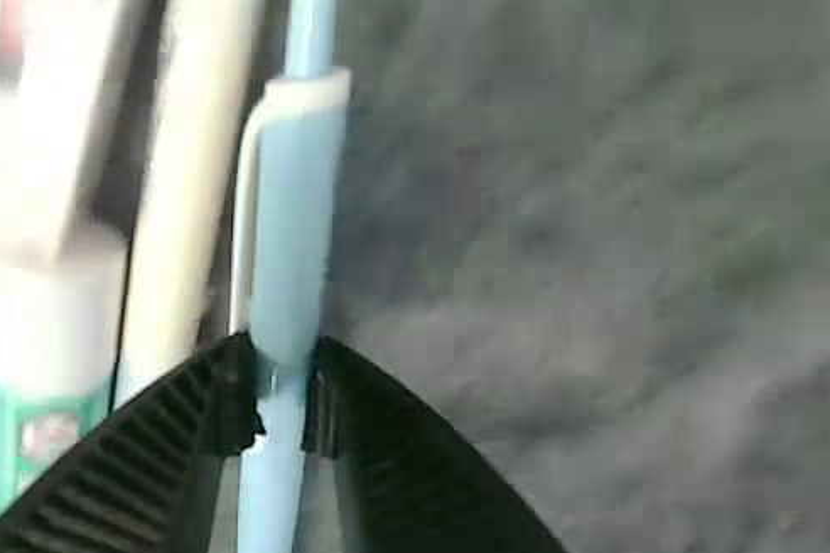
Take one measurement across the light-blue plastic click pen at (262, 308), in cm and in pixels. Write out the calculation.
Actual size ≈ 1.5 cm
Endpoints: (231, 305), (320, 316)
Size in the image = √((320 - 231)² + (316 - 305)²) = 90 px
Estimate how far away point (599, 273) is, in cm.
12.6
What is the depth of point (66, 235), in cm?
11.4
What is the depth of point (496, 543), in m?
0.087
